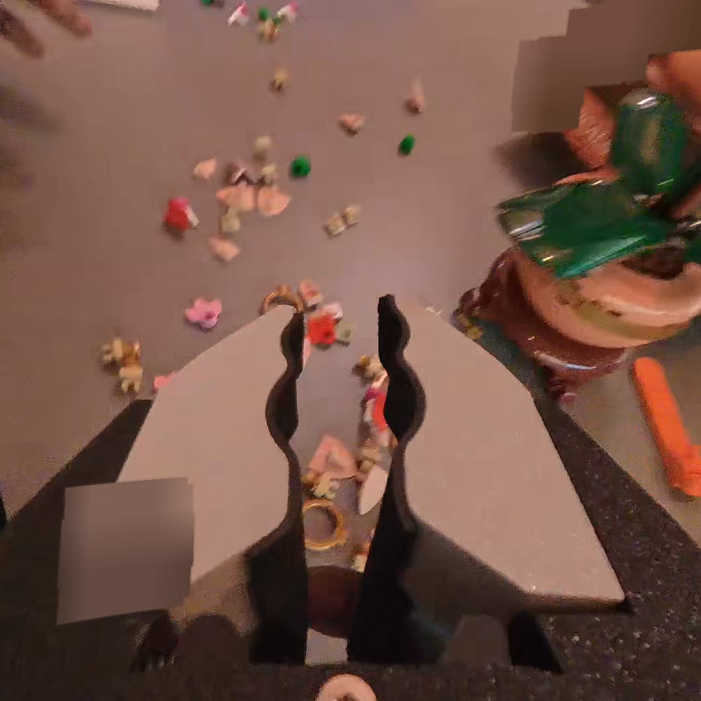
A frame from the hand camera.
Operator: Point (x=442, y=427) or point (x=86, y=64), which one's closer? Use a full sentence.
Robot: Comparing point (x=86, y=64) with point (x=442, y=427), the nearer to the camera is point (x=442, y=427).
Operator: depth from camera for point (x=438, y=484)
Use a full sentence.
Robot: The distance from the camera to point (x=438, y=484) comes out to 0.077 m.
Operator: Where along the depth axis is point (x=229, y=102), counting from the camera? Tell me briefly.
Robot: Along the camera's viewing axis, point (x=229, y=102) is 0.305 m out.
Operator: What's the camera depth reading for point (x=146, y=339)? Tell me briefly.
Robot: Along the camera's viewing axis, point (x=146, y=339) is 0.216 m out.
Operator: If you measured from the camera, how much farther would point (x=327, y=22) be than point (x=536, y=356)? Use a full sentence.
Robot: Along the optical axis, point (x=327, y=22) is offset behind point (x=536, y=356) by 0.138 m.
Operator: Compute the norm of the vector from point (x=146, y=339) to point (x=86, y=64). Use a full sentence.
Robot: Measured point to point, point (x=146, y=339) and point (x=86, y=64) are 0.183 m apart.
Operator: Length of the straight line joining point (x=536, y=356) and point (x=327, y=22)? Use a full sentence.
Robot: The vector from point (x=536, y=356) to point (x=327, y=22) has a length of 0.295 m.
